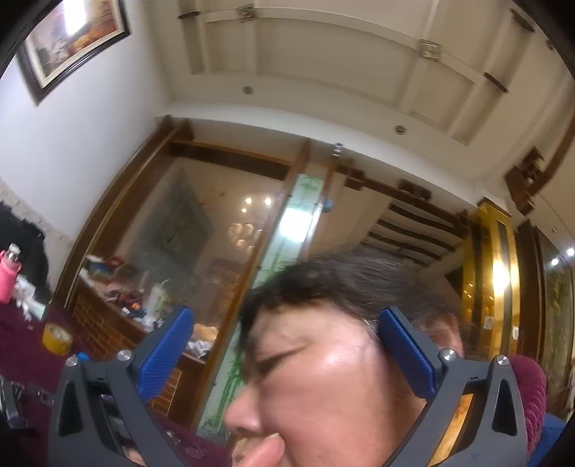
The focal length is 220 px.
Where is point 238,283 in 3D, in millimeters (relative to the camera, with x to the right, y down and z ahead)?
(-292, 248, 1287)

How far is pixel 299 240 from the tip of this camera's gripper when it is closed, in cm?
137.1

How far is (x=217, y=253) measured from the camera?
1.394 meters

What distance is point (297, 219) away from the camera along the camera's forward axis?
5.141ft

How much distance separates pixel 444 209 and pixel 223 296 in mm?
2210

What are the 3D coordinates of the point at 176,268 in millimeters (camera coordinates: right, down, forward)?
(-720, 174, 1307)

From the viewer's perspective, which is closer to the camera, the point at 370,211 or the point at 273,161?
the point at 273,161

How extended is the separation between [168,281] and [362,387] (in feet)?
4.675

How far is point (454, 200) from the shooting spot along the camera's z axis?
5.629ft

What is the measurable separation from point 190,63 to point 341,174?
6.207 ft

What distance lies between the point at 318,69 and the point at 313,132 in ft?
1.939

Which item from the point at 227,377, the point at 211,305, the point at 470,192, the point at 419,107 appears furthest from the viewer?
the point at 470,192

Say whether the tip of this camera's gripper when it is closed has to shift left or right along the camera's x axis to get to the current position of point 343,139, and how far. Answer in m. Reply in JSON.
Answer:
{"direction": "right", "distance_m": 0.492}

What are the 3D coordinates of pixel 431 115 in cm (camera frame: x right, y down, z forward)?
(126.8, -111.4, 141.2)

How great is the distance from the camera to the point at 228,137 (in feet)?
6.355

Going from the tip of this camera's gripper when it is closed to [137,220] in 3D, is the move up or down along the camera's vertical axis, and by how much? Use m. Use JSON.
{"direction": "up", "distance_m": 0.203}

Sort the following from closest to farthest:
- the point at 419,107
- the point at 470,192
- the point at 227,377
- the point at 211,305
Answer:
the point at 227,377 < the point at 211,305 < the point at 419,107 < the point at 470,192

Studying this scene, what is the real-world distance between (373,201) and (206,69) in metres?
2.166

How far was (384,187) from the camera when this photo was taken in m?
1.953

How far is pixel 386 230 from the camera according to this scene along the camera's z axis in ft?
7.969

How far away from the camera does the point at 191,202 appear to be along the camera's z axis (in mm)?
1571

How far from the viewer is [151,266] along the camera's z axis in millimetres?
1290

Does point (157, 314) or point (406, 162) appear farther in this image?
point (406, 162)

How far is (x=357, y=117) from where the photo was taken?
5.553 ft

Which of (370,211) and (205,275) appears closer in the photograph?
(205,275)

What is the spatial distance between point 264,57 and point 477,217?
262.2 cm

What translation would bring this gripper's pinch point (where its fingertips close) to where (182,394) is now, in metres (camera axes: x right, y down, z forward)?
(-0.554, 0.770, 0.731)
